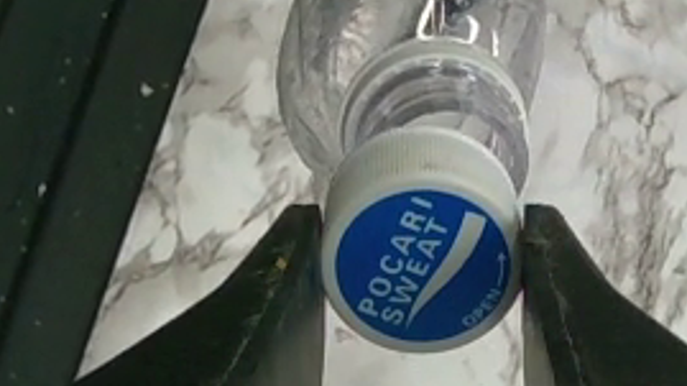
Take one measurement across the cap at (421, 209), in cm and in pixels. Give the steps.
Physical size ≈ 3.1 cm
Opposite edges: (421, 129), (421, 348)
Size in pixels = 348 - 129 = 219 px
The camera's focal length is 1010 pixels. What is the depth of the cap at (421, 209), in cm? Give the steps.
Depth = focal length * physical size / size in pixels = 1010 * 3.1 / 219 = 14.3 cm
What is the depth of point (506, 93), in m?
0.168
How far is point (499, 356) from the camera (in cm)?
50.0
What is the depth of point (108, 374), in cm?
8.8
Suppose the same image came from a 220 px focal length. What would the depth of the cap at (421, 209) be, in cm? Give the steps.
Depth = focal length * physical size / size in pixels = 220 * 3.1 / 219 = 3.1 cm
